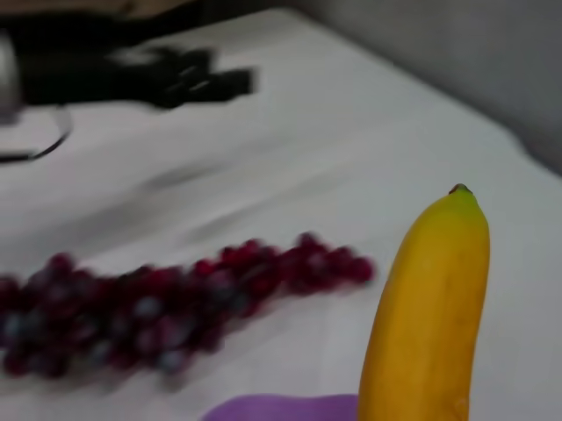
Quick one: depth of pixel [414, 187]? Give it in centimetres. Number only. 50.7
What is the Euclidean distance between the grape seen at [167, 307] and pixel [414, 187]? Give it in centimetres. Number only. 28.3
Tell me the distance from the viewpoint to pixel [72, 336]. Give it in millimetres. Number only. 290
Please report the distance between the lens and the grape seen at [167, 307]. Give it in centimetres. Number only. 31.6
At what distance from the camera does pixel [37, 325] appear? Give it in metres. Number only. 0.283
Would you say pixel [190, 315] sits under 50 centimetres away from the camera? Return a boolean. True
